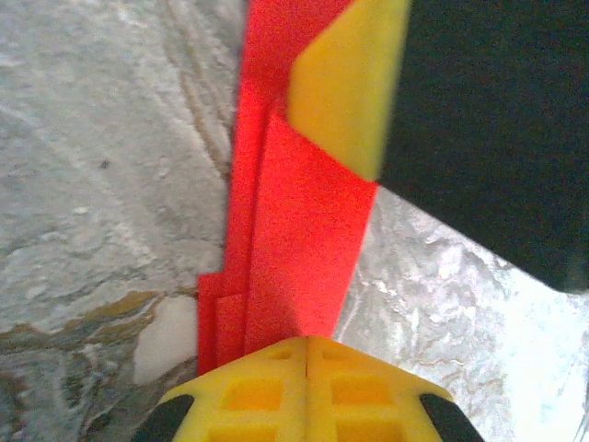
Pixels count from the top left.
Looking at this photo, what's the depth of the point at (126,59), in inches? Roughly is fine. 3 in
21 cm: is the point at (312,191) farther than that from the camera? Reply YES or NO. NO
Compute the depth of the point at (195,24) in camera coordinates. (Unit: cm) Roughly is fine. 8 cm
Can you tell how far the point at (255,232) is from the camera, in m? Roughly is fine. 0.09 m
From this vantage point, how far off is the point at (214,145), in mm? 82 mm
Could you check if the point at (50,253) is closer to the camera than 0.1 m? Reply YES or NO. YES
